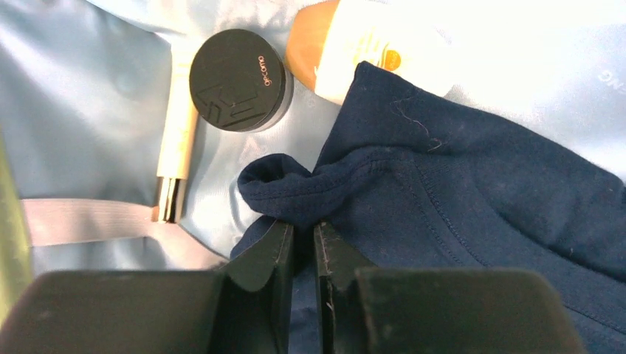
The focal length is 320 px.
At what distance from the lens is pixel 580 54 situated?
0.572 ft

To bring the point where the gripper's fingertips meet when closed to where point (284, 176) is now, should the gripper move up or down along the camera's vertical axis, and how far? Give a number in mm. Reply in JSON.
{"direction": "up", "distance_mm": 20}

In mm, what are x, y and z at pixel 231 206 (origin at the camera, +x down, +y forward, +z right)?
(16, 208, -51)

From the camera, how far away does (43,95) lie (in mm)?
161

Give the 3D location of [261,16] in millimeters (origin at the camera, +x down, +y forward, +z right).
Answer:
(-102, 197, -29)

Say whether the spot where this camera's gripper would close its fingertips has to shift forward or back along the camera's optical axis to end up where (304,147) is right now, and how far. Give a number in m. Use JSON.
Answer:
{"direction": "forward", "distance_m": 0.067}

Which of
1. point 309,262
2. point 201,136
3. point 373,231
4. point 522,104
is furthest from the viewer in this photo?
point 201,136

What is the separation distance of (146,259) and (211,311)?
8.12 inches

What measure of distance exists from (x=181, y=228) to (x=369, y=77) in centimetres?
15.3

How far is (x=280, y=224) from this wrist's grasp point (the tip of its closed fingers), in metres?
0.027

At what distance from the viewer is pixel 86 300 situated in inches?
1.24

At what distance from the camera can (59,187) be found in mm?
162

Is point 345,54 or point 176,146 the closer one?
point 345,54

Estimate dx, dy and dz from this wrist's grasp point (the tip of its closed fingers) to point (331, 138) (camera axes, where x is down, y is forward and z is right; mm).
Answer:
(-39, 10, 14)

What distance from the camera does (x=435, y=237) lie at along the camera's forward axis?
0.164 metres

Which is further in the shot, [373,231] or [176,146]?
[176,146]

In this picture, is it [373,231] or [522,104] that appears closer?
[373,231]

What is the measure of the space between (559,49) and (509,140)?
0.210 feet

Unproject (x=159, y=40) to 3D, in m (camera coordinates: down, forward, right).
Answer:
(-0.096, 0.216, -0.102)

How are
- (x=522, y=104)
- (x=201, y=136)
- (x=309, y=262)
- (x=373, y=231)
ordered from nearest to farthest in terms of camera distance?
(x=309, y=262)
(x=373, y=231)
(x=522, y=104)
(x=201, y=136)

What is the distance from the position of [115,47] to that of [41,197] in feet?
0.314

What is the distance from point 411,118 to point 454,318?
144 millimetres

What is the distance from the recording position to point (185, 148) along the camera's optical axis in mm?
207

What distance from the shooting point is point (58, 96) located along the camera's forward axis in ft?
0.547

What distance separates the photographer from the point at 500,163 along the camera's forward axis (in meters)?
0.165

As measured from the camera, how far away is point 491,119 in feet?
0.543

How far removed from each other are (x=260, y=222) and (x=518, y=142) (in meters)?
0.140
